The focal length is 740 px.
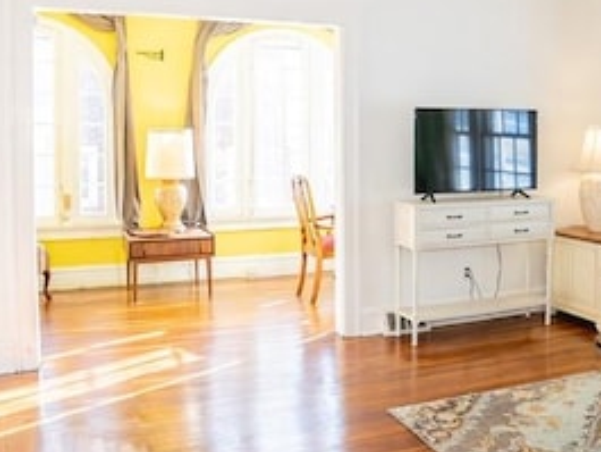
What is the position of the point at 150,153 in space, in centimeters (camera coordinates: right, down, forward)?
(-124, -63, 640)

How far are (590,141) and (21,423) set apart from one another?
13.0 feet

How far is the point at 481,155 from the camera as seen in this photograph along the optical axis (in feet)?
16.7

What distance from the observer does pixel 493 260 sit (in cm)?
541

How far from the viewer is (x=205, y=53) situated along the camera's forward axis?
6.87 metres

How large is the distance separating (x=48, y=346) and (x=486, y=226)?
9.76 feet

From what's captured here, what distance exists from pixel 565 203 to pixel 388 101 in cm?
171

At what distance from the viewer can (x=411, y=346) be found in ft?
16.0

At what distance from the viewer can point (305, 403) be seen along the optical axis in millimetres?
3958

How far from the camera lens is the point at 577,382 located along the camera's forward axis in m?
4.02

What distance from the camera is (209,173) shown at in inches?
286

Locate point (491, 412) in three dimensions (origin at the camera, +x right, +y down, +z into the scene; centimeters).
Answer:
(95, 90, 368)

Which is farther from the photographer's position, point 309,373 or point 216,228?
point 216,228

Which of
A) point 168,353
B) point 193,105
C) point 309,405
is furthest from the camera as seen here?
point 193,105

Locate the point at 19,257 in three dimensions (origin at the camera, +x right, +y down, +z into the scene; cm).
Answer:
(-159, 16, 450)

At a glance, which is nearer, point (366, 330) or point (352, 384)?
point (352, 384)

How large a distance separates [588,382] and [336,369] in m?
1.43

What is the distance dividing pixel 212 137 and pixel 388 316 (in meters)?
2.90

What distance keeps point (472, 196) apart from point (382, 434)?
2253 millimetres

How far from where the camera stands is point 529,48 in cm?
536

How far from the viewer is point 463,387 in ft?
13.3

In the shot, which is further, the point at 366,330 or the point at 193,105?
the point at 193,105

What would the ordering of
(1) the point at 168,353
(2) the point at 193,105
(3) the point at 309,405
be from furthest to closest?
1. (2) the point at 193,105
2. (1) the point at 168,353
3. (3) the point at 309,405
